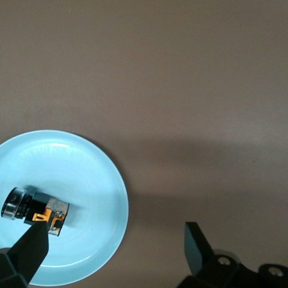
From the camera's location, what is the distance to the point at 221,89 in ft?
0.97

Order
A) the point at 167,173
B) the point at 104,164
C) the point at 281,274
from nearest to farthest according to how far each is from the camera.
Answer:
the point at 281,274 < the point at 104,164 < the point at 167,173

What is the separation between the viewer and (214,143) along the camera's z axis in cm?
29.7

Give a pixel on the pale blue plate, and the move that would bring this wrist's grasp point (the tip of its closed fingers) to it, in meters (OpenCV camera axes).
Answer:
(76, 174), offset (-0.063, -0.027, 0.113)

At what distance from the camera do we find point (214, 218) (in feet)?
0.99

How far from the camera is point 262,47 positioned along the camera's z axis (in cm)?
29.7

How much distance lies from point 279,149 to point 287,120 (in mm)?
38

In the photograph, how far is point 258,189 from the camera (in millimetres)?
304

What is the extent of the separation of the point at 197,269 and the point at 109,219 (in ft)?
0.58

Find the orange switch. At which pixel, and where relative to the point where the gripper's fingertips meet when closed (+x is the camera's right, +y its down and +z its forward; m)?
(36, 211), offset (-0.096, 0.009, 0.080)

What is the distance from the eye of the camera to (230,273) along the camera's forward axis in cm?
9.8

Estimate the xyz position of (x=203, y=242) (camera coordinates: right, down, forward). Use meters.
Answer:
(0.031, 0.052, 0.124)

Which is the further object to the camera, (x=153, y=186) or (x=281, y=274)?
(x=153, y=186)

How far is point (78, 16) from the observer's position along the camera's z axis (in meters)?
0.28

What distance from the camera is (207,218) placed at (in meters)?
0.30

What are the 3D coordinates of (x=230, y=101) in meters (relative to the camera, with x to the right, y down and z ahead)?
(0.108, -0.053, 0.296)

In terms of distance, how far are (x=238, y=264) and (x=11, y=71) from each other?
0.30 m

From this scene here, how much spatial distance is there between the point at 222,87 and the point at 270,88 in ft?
0.20

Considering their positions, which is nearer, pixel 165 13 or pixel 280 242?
pixel 165 13
